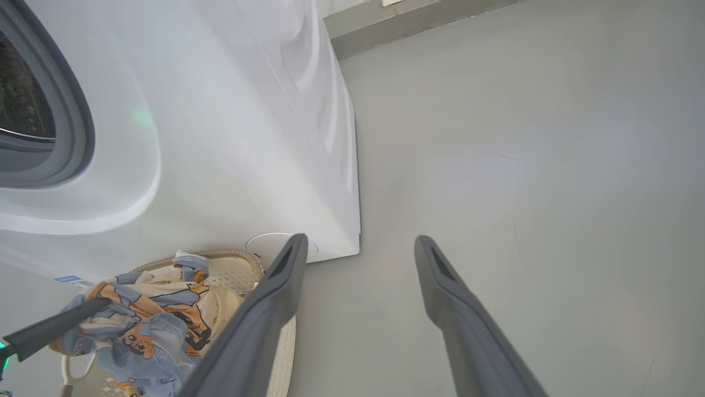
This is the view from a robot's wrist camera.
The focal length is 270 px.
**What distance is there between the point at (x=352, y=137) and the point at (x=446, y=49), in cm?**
41.8

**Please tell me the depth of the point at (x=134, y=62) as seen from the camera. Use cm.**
19.1

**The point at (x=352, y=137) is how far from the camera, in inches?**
23.2

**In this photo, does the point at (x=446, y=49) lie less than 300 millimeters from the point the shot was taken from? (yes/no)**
no

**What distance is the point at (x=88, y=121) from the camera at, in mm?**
249

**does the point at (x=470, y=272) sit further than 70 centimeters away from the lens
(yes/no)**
no

